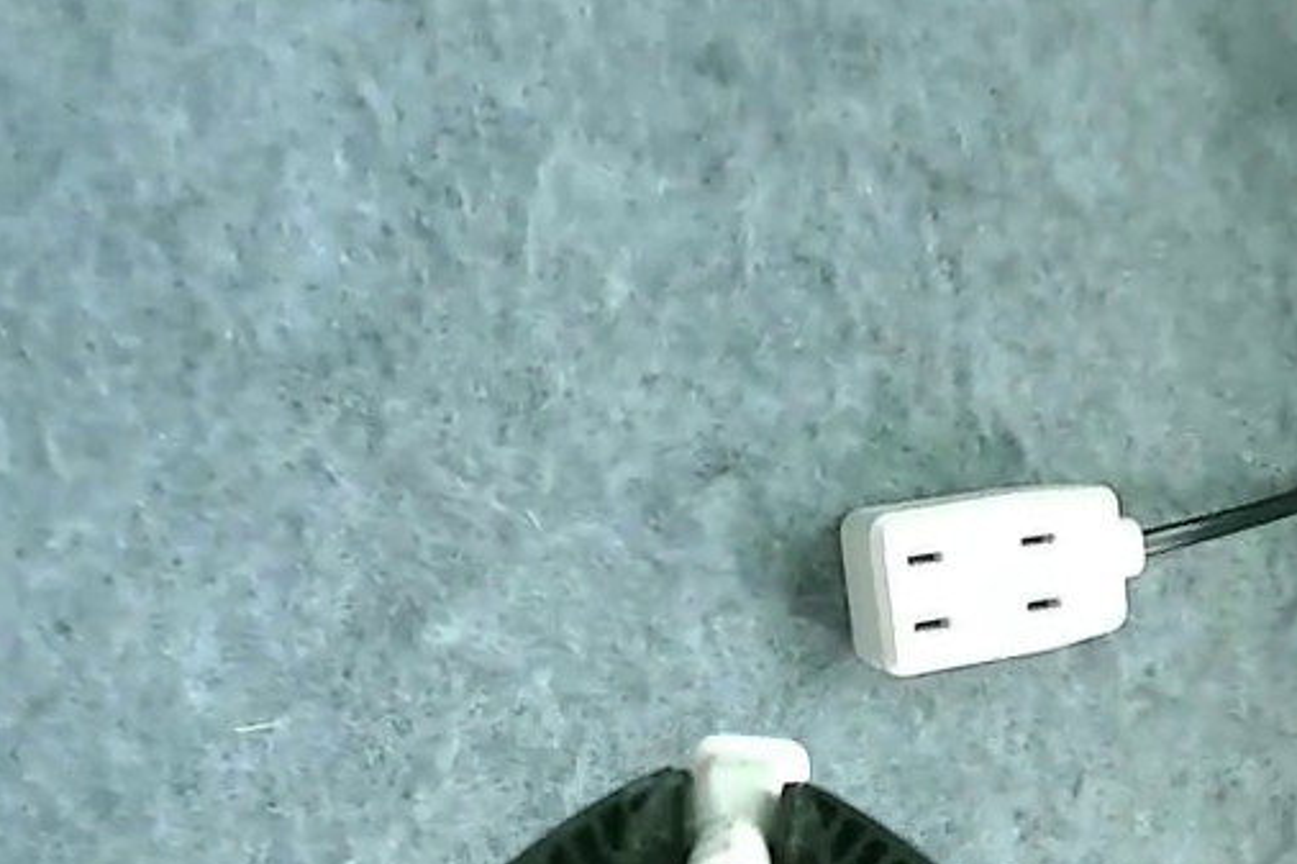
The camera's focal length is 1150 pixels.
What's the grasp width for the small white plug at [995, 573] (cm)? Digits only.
3.0
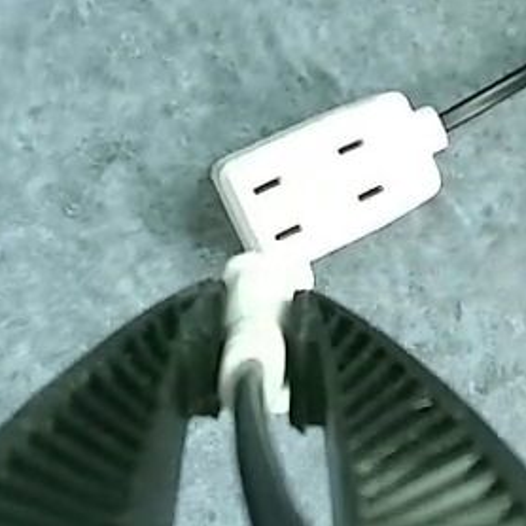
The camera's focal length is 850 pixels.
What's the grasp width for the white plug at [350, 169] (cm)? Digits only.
3.0
